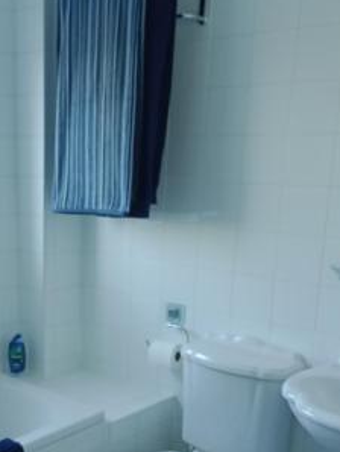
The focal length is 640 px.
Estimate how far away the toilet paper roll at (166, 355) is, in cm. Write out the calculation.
Endpoints: (147, 352), (181, 352)
True size: about 13.2 cm
Size in pixels = 181 - 147 = 34 px
Depth = focal length * true size / size in pixels = 640 * 13.2 / 34 = 248.5 cm
